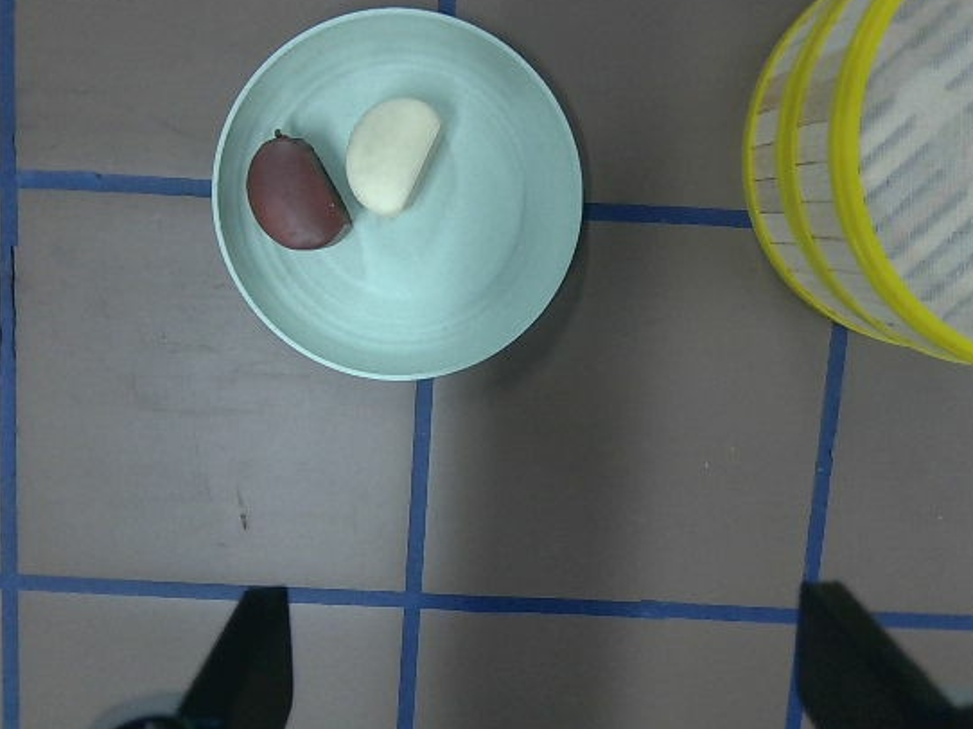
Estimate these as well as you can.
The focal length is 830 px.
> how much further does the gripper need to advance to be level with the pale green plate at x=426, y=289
That'd be 321 millimeters.
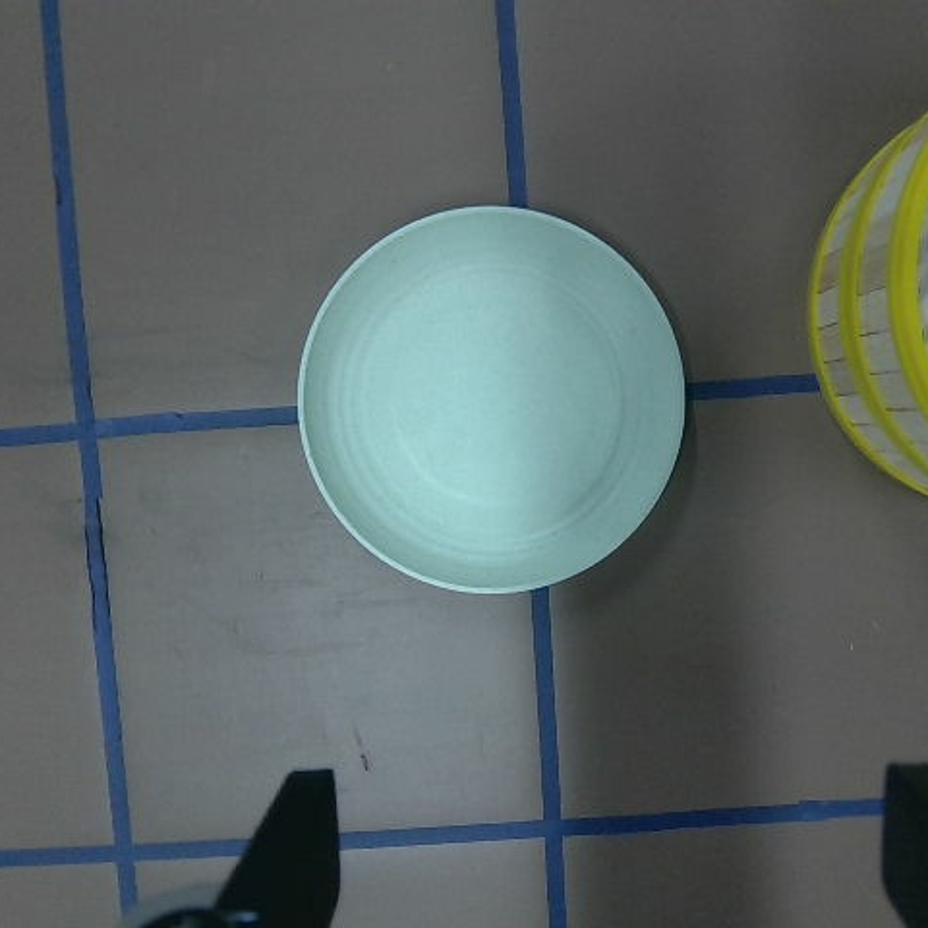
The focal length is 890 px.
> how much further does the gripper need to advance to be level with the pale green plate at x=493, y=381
That'd be 331 millimeters.
